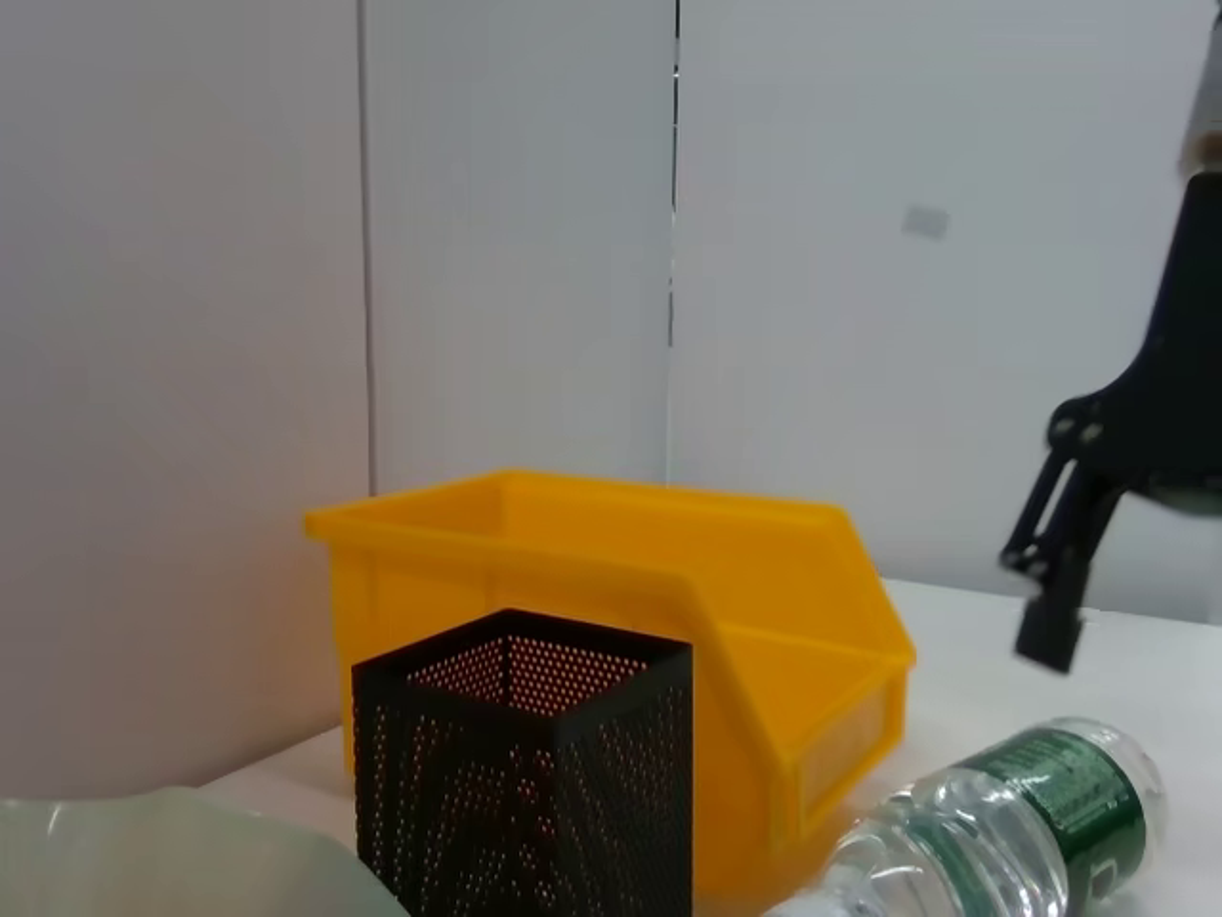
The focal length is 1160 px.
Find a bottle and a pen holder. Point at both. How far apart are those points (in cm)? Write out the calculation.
Bottle: pixel (1037, 826), depth ≈ 36.1 cm
Pen holder: pixel (524, 744), depth ≈ 29.0 cm
Difference across the image ≈ 15.9 cm
Depth difference = 36.1 - 29.0 = 7.1 cm
Total distance = √(difference across the image² + depth difference²) = √(15.9² + 7.1²) = 17.4 cm
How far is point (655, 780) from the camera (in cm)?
32.6
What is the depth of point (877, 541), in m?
0.877
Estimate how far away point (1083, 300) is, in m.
0.788
